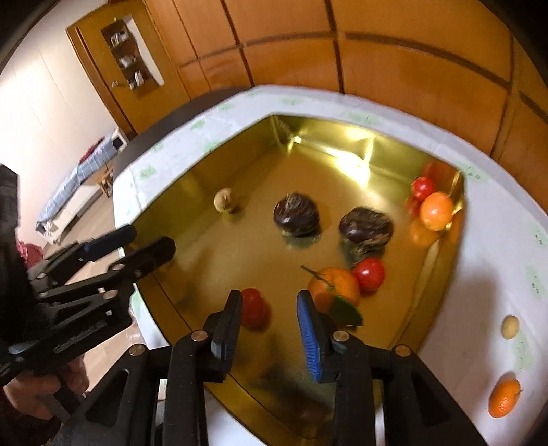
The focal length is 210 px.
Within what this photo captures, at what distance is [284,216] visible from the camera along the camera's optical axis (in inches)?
7.56

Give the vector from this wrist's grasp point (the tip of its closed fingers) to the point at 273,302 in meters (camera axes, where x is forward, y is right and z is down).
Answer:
(0.049, 0.002, 0.018)

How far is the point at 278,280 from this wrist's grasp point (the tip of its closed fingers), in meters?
0.059

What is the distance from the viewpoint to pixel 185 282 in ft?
0.687

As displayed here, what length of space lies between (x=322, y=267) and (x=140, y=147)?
668 mm

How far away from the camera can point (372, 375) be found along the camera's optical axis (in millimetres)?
66

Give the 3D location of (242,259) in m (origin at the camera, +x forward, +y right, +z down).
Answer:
(0.209, -0.027, 0.020)

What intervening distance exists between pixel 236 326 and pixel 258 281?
101 mm

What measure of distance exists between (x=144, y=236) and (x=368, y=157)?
0.293m

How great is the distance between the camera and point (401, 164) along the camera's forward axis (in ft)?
0.644

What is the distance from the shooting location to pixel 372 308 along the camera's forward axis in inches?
6.01

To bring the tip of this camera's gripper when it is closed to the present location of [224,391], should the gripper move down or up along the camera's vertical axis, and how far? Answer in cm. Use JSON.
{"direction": "down", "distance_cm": 6.5}

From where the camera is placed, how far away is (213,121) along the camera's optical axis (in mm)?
450

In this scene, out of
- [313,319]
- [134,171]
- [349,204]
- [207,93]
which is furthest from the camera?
[207,93]

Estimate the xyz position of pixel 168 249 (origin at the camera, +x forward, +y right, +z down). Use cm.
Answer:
(13.7, -7.2, 0.7)

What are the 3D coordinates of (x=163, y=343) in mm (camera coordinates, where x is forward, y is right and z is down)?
(177, -108, 107)

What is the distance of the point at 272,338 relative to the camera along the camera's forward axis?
0.528 ft

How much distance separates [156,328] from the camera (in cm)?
18.9

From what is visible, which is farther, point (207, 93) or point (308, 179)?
point (207, 93)

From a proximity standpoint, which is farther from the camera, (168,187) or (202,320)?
(168,187)

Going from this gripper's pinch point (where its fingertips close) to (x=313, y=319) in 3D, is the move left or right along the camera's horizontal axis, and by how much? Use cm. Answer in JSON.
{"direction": "right", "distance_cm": 2.0}

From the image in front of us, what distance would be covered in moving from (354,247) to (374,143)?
0.426 feet

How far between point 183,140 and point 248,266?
1.312 ft

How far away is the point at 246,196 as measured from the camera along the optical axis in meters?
0.258

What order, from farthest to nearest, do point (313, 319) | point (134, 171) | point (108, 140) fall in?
point (108, 140)
point (134, 171)
point (313, 319)

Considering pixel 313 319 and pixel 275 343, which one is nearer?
pixel 313 319

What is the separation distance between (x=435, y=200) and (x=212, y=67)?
991 mm
